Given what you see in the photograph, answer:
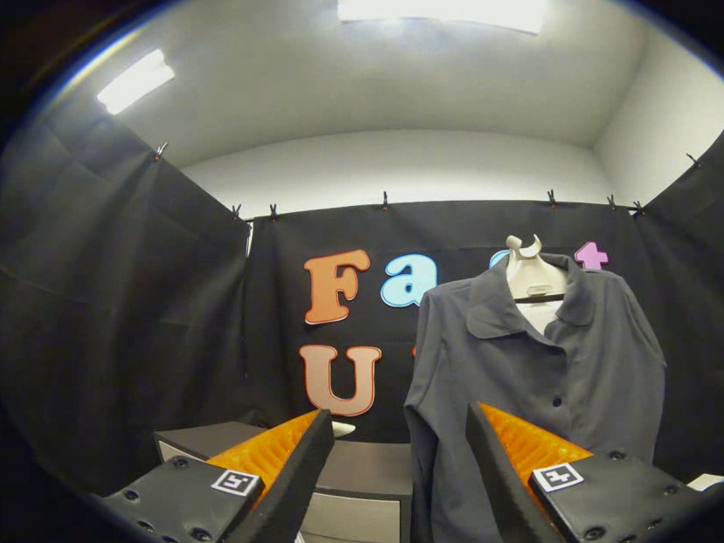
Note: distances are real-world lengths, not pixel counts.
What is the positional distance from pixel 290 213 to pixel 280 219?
62mm

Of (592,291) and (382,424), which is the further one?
(382,424)

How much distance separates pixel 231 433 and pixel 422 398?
1.881 feet

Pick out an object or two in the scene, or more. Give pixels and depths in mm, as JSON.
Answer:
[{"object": "grey cabinet", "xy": [359, 491], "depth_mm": 323}, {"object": "mannequin", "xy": [530, 274], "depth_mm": 451}, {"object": "shirt", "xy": [533, 404], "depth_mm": 320}]

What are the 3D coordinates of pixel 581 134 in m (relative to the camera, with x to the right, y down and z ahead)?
(1.974, -1.586, 1.797)

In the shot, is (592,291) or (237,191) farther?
(237,191)

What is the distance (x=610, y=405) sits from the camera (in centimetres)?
26.8

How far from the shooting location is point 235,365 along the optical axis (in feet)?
3.454

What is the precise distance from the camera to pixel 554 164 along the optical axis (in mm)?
1863

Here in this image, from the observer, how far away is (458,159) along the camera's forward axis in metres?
1.975

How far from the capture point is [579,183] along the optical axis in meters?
1.743

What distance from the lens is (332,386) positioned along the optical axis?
3.337 ft

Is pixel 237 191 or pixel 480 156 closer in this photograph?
pixel 480 156

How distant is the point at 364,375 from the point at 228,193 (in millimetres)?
2059

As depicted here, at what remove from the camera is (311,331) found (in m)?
1.122

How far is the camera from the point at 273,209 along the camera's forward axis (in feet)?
4.792

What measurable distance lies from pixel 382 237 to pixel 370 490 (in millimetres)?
1104

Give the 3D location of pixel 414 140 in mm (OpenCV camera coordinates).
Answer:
(396, -1263, 2138)
